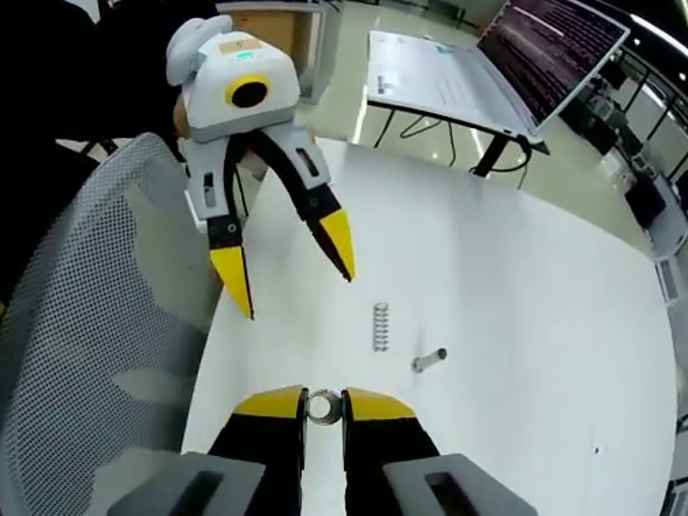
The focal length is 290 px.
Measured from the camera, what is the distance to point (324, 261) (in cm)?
34.0

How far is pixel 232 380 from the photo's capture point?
0.252 m

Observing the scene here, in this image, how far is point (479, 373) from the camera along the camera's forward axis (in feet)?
0.972

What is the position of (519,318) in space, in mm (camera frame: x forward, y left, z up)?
(343, -246, -82)

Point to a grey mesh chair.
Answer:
(104, 341)

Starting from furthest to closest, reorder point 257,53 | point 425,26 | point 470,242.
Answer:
1. point 425,26
2. point 470,242
3. point 257,53

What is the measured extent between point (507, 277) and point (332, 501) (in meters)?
0.363

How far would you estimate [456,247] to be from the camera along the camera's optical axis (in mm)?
385

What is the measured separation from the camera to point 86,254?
16.1cm

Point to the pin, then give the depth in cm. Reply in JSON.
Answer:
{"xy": [429, 361], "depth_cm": 25.5}

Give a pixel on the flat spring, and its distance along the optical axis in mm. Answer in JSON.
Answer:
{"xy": [382, 326], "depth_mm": 307}

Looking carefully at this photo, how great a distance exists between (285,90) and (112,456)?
337 millimetres

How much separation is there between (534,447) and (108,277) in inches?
19.89

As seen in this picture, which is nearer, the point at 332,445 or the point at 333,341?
the point at 332,445

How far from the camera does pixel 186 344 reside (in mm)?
273

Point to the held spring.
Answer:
(324,406)

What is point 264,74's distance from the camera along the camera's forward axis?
13.5cm

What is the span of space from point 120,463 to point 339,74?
111.89 inches

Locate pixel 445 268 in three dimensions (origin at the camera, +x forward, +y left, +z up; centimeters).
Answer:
(36.4, -13.4, -1.3)

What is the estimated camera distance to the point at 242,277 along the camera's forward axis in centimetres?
17.4

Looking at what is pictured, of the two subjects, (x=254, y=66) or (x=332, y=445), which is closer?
(x=254, y=66)
